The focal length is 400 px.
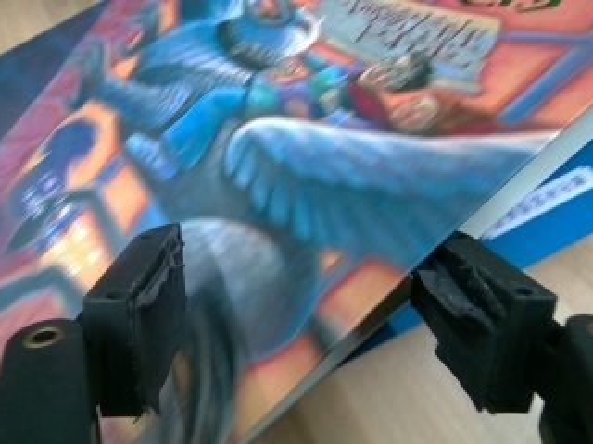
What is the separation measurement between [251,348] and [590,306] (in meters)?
0.139

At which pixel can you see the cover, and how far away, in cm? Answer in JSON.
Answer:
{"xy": [291, 139], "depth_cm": 11.1}

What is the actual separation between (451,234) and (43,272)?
105 mm

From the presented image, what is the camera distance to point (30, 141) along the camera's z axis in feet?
0.422

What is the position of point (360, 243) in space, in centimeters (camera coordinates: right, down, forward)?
(1.4, 0.5, 9.1)

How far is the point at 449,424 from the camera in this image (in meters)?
0.138

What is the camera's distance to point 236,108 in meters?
0.134

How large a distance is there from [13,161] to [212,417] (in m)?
0.108

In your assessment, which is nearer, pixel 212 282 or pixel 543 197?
pixel 212 282

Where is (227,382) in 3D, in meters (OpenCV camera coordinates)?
(-0.014, 0.032, 0.079)

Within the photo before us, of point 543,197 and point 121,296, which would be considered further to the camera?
point 543,197

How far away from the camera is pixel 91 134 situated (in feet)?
0.425

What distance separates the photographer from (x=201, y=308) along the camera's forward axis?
86mm

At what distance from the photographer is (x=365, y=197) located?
0.096m

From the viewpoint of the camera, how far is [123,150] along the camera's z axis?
0.415 feet

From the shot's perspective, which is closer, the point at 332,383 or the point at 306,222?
the point at 306,222

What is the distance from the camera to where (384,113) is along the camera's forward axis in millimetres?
110

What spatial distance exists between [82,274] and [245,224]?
0.041 meters
